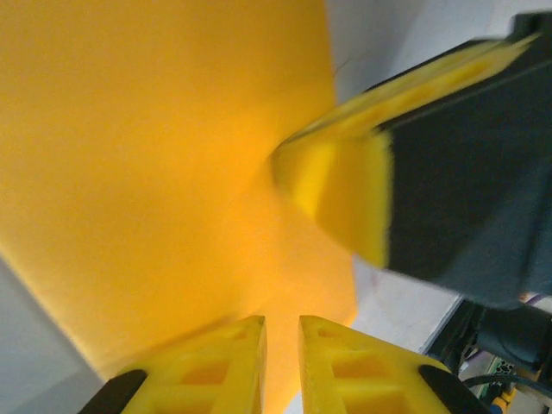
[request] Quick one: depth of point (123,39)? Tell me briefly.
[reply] Along the camera's viewing axis, point (123,39) is 2.5 inches out.
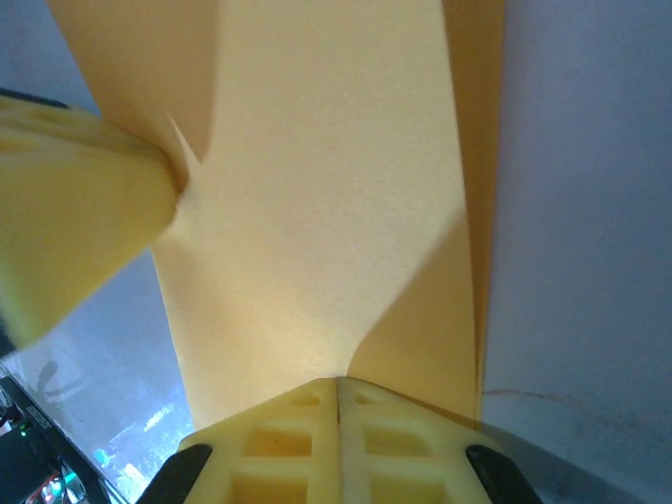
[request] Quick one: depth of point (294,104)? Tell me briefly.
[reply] Along the camera's viewing axis, point (294,104) is 2.8 inches out.
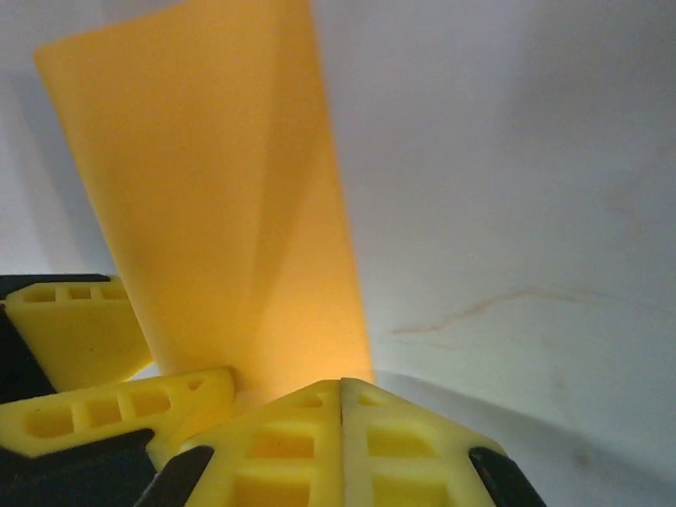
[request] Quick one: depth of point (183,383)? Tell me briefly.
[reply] Along the camera's viewing axis, point (183,383) is 4.9 inches out.
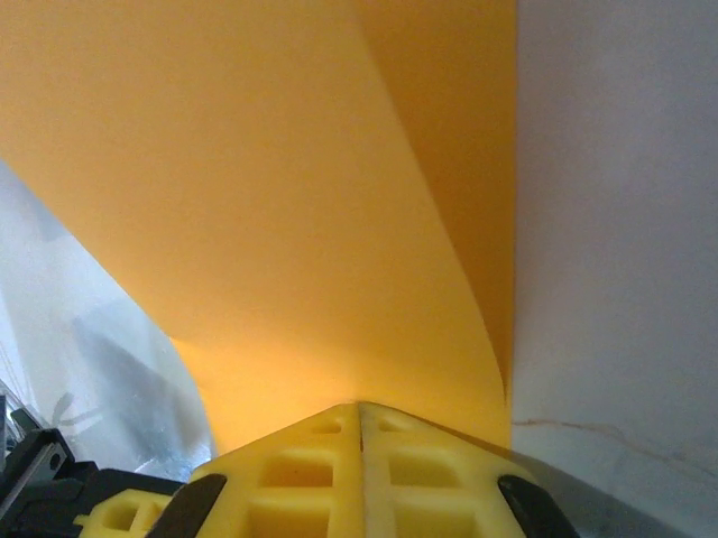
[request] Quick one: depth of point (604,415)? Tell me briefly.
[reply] Along the camera's viewing axis, point (604,415) is 2.4 inches out.
